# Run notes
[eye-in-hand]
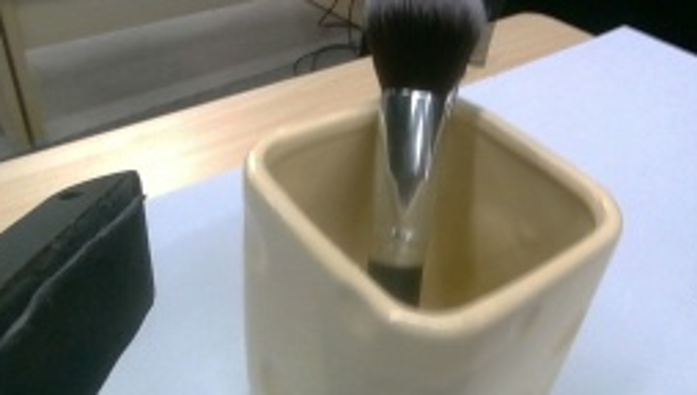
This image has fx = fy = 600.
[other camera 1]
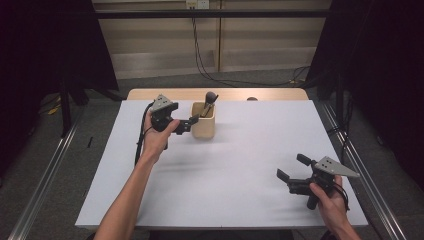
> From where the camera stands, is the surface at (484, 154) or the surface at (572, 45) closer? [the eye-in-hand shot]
surface at (484, 154)
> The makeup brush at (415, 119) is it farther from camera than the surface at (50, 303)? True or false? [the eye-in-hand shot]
True.
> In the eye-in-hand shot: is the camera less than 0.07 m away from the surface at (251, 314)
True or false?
False.
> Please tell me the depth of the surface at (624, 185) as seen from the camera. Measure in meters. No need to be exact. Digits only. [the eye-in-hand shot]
0.35
